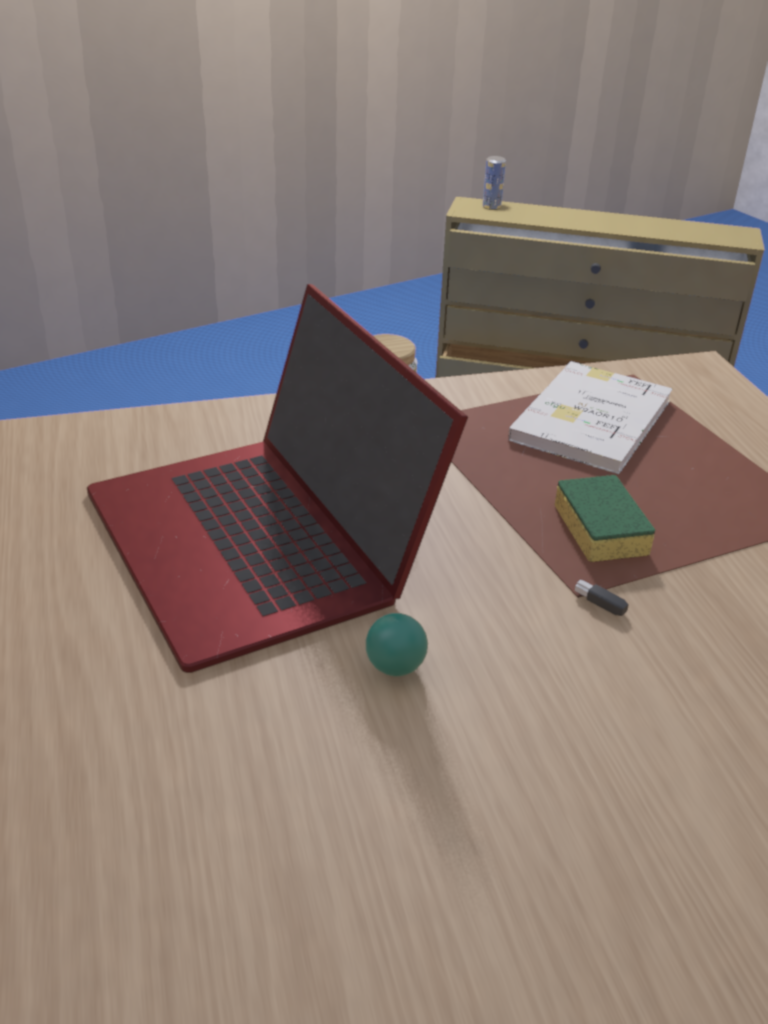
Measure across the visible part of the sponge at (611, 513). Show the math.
Real span ≈ 7.8 cm
Endpoints: (574, 536), (633, 500)
Span in pixels = √((633 - 574)² + (536 - 500)²) = 69 px
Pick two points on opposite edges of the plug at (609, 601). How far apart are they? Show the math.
Real span ≈ 5.7 cm
Endpoints: (576, 585), (627, 610)
Span in pixels = √((627 - 576)² + (610 - 585)²) = 57 px
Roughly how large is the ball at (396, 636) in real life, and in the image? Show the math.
Real span ≈ 5.5 cm
Endpoints: (396, 613), (396, 676)
Span in pixels = 676 - 613 = 63 px
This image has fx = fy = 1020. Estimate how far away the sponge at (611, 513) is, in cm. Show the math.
Depth = focal length · real span / span in pixels = 1020 · 7.8 / 69 = 115.3 cm
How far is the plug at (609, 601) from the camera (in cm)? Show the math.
Depth = focal length · real span / span in pixels = 1020 · 5.7 / 57 = 102.0 cm
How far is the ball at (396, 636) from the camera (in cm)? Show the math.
Depth = focal length · real span / span in pixels = 1020 · 5.5 / 63 = 89.0 cm
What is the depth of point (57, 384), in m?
3.20
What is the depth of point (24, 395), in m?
3.14
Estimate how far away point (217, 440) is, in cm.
124.7
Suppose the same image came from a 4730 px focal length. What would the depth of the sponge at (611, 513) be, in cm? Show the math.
Depth = focal length · real span / span in pixels = 4730 · 7.8 / 69 = 534.7 cm
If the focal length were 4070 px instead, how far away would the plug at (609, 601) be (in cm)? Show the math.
Depth = focal length · real span / span in pixels = 4070 · 5.7 / 57 = 407.0 cm
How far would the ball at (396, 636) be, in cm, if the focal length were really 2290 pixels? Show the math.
Depth = focal length · real span / span in pixels = 2290 · 5.5 / 63 = 199.9 cm
